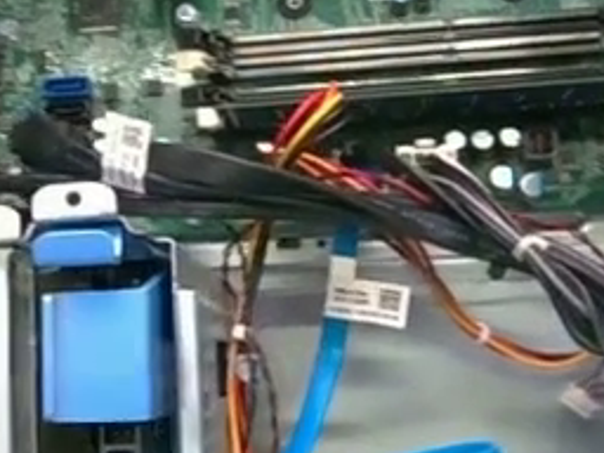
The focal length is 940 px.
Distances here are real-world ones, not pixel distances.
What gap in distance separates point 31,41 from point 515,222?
0.615 ft

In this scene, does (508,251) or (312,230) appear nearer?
(508,251)

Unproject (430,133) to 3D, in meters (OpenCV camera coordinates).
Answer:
(0.043, -0.031, 0.324)

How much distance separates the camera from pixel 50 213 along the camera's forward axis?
0.185m

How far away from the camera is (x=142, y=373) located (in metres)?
0.182

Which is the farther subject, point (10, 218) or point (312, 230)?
point (312, 230)

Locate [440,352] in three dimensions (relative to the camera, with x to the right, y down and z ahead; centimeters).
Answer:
(4.8, 4.5, 33.5)

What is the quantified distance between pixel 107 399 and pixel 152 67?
7.08 inches

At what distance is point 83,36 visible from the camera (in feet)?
1.110

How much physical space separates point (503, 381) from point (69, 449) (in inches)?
7.43

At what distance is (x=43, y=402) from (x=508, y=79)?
200 millimetres

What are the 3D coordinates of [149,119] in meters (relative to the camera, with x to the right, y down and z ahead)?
(-0.054, -0.038, 0.332)

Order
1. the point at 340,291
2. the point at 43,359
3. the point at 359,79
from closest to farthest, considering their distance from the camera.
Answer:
the point at 43,359, the point at 340,291, the point at 359,79

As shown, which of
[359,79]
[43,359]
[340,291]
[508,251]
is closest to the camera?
[43,359]

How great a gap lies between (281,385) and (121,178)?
110 millimetres

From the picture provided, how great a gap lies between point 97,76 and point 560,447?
208 mm

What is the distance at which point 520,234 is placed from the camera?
258 mm

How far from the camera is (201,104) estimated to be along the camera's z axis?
0.314 meters

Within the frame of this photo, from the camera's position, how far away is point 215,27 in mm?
338

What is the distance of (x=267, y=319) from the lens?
13.25 inches

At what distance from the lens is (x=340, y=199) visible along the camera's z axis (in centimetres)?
26.1

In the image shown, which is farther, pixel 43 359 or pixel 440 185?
pixel 440 185

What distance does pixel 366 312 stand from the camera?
0.926 feet
